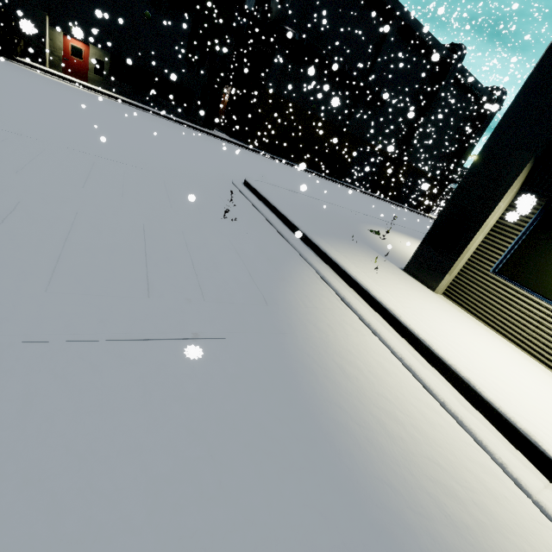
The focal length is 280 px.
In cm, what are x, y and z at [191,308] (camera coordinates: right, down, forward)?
(-90, 34, 292)

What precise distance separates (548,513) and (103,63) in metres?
28.6

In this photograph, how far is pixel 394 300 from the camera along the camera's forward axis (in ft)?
14.7

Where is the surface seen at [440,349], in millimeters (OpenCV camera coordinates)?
(2100, 942, 3527)

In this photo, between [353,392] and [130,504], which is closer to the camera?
[130,504]

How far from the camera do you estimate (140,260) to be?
3344 millimetres

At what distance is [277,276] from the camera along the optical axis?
4.36 metres

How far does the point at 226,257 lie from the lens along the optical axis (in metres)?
4.25

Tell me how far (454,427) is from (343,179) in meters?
31.7

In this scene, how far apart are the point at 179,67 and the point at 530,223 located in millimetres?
25812

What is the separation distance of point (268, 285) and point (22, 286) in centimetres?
263

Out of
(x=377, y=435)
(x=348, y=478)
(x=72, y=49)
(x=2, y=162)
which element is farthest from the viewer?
(x=72, y=49)

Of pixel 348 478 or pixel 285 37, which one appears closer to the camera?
pixel 348 478

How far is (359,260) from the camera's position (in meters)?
5.88

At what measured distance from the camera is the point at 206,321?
2.83 m

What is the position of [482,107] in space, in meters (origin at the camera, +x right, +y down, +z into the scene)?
(26.92, -21.97, 35.97)

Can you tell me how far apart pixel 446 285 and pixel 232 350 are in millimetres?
5190

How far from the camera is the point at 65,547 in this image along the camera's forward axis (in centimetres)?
121

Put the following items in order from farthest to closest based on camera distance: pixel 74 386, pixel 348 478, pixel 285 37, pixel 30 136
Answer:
pixel 285 37 → pixel 30 136 → pixel 348 478 → pixel 74 386

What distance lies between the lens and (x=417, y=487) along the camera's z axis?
6.83 feet

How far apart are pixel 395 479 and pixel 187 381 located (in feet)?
5.69

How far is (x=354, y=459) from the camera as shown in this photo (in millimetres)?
2088

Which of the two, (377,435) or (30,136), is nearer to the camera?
(377,435)
